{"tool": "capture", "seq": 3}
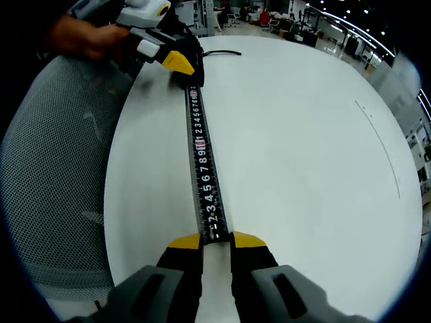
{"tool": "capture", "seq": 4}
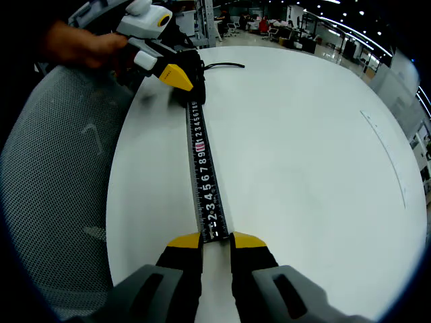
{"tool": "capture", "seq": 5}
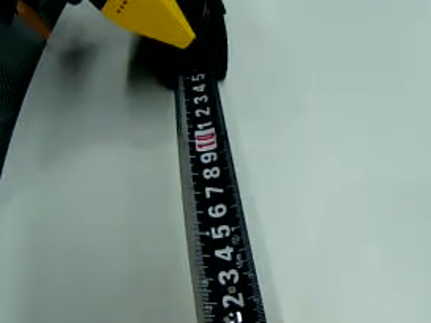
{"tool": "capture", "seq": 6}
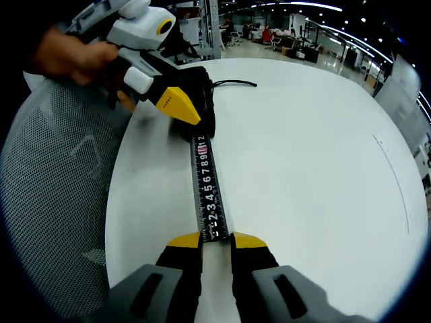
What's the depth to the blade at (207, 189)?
Seen from the camera, the blade at (207, 189) lies at a depth of 13.6 cm.
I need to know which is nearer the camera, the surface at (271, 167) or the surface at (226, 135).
Depth-wise, of the surface at (271, 167) and the surface at (226, 135), the nearer is the surface at (271, 167).
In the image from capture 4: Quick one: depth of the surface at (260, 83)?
The camera's distance to the surface at (260, 83) comes out to 25.1 cm.
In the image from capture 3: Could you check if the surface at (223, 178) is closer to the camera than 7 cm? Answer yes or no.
No.
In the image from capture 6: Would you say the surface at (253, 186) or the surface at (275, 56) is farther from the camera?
Comparing the surface at (275, 56) and the surface at (253, 186), the more distant object is the surface at (275, 56).
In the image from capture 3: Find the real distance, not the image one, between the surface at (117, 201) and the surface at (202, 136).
Straight-line distance, the surface at (117, 201) to the surface at (202, 136): 13.4 cm.
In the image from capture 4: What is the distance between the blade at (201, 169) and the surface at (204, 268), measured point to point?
Going straight from the blade at (201, 169) to the surface at (204, 268) covers 10.0 cm.
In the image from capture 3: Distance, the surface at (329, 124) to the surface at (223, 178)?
The 3D distance between the surface at (329, 124) and the surface at (223, 178) comes to 20.7 cm.
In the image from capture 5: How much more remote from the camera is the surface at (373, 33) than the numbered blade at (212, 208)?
The surface at (373, 33) is more remote from the camera than the numbered blade at (212, 208) by 8.5 cm.
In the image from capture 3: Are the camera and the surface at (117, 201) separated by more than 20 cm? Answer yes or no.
No.
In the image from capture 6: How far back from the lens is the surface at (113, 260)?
The surface at (113, 260) appears at a camera distance of 10.6 cm.
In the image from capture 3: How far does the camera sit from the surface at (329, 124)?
The surface at (329, 124) has a depth from the camera of 18.2 cm.
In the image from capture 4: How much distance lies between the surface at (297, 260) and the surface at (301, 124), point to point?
The real-world distance between the surface at (297, 260) and the surface at (301, 124) is approximately 19.2 cm.
